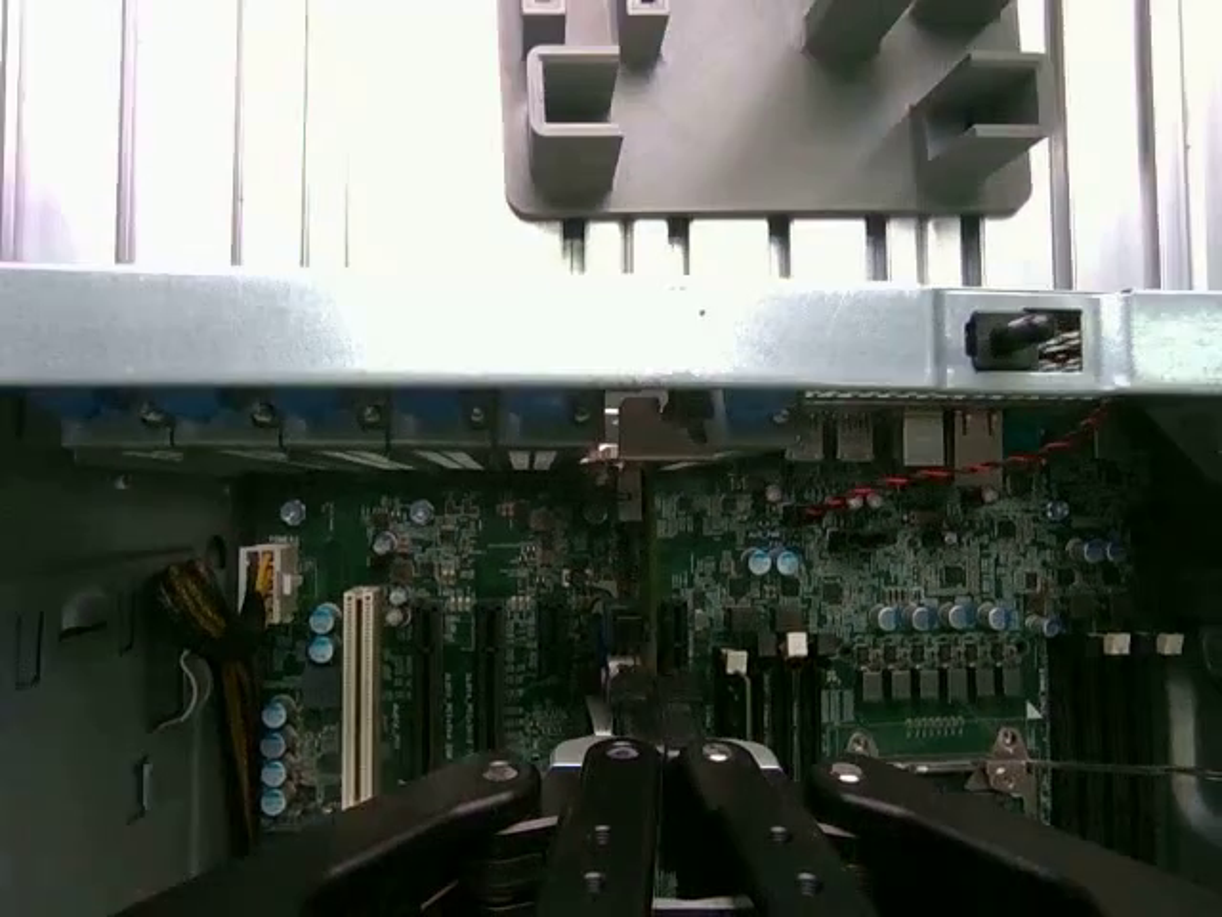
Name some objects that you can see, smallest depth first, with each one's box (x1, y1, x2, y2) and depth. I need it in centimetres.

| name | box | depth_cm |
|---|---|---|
| gray plastic fixture | [527, 46, 624, 204] | 24.8 |
| green motherboard | [246, 441, 1142, 829] | 26.3 |
| gray plastic fixture | [911, 52, 1048, 199] | 27.8 |

